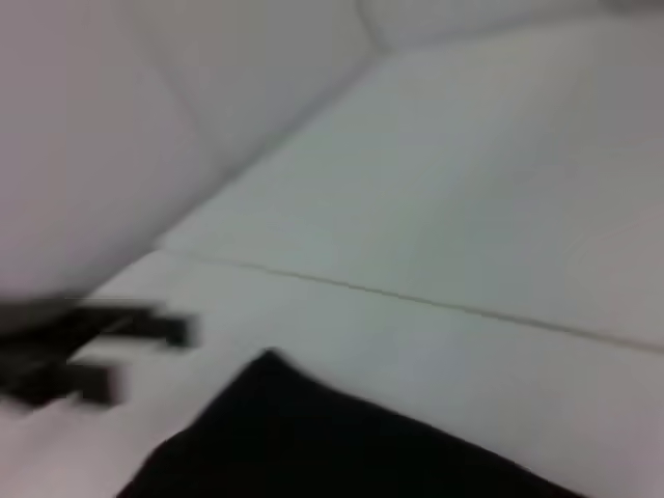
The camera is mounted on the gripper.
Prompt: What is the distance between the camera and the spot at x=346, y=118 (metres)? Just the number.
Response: 0.920

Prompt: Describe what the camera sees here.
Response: The view is blurry and mostly filled with pale, plain surfaces, with a thin line running across the lighter one. A dark, pointed shape rises from the bottom edge. Two blurred dark prongs, likely part of the gripper, reach in from the left.

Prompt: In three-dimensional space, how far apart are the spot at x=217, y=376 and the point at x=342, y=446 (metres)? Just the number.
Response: 0.164

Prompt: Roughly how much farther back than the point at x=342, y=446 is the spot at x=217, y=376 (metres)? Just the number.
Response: 0.124

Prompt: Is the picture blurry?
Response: Yes, it is blurry.

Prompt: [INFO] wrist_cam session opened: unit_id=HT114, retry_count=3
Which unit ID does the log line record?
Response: HT114

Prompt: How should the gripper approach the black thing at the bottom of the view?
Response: Move in slowly and get a clearer view first, since it is too dark and blurry to tell what it is.

